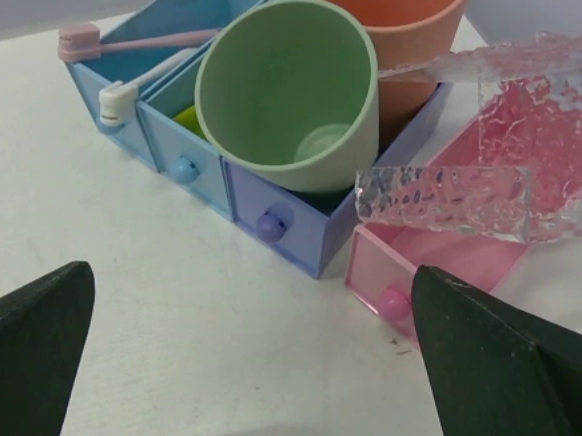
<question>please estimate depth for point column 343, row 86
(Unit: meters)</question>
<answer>0.296 m.</answer>
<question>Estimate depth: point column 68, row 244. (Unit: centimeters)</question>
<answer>Around 36.5 cm.</answer>
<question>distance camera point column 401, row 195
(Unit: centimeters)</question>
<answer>Somewhere near 25.5 cm.</answer>
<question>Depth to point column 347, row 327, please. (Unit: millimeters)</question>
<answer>333 mm from the camera.</answer>
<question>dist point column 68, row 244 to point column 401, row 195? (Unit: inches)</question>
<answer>The distance is about 9.4 in.</answer>
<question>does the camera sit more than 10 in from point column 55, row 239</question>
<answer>yep</answer>
